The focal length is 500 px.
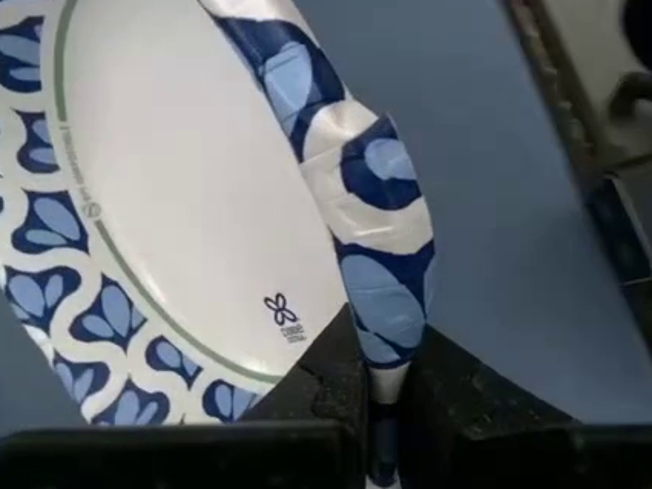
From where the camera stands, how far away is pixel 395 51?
285 mm

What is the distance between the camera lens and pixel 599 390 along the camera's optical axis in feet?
0.73

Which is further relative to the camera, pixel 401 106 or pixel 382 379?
pixel 401 106

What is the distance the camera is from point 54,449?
3.5 centimetres

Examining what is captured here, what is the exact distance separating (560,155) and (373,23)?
0.435ft

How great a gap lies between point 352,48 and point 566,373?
210 mm

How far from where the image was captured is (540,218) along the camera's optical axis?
0.24 m

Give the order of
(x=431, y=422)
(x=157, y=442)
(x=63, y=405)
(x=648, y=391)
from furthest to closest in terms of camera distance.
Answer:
1. (x=63, y=405)
2. (x=648, y=391)
3. (x=431, y=422)
4. (x=157, y=442)

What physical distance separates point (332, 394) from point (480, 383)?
0.069ft

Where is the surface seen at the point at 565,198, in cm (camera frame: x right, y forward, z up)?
(11.8, 24.2, 2.3)

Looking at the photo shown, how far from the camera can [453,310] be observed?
0.25 metres

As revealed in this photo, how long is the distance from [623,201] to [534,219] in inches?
2.31

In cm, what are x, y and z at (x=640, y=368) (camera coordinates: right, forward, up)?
(13.9, 21.8, -5.5)

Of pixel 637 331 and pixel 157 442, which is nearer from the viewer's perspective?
pixel 157 442

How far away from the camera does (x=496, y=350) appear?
0.778 feet

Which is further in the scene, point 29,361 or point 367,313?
point 29,361

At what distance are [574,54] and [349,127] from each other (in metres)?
0.25

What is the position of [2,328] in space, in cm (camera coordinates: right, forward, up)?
(-20.7, 31.6, -5.4)

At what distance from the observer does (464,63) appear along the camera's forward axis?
10.71 inches

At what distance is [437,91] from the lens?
0.894 feet

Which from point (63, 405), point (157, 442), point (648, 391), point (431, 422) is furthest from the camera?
point (63, 405)

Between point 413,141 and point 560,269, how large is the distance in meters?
0.10

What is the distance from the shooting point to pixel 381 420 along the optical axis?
0.08 metres
